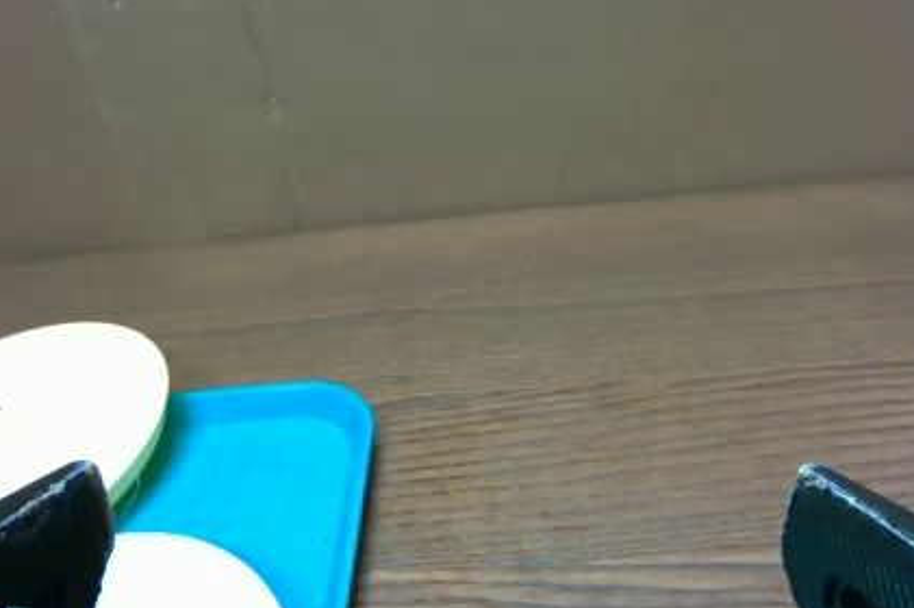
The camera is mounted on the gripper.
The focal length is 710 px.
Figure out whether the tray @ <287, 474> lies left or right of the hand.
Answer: left
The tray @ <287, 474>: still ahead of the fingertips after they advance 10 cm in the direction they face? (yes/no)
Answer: Yes
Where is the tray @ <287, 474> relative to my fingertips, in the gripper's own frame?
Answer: Left 8.1 cm, down 18.7 cm and forward 20.7 cm
